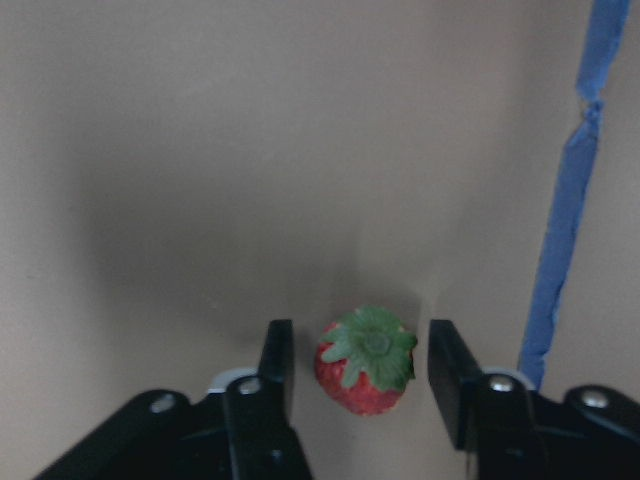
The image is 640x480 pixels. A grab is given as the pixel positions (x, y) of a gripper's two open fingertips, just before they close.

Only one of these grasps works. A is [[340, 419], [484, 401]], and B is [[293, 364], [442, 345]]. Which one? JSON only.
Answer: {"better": "B", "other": "misses"}

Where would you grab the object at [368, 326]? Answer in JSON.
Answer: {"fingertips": [[284, 350], [447, 342]]}

